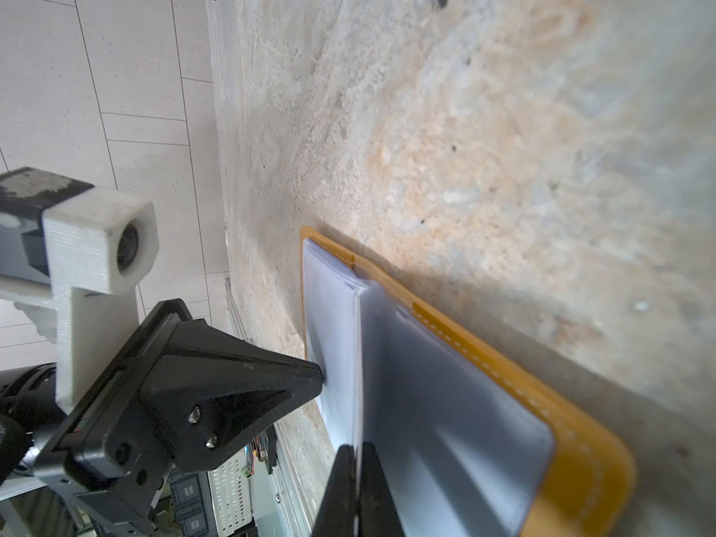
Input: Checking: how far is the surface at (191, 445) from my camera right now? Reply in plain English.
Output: 15.6 cm, roughly.
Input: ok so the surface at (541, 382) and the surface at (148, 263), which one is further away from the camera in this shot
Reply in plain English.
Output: That's the surface at (148, 263).
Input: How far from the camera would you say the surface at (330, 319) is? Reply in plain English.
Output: About 14.3 cm from the camera.
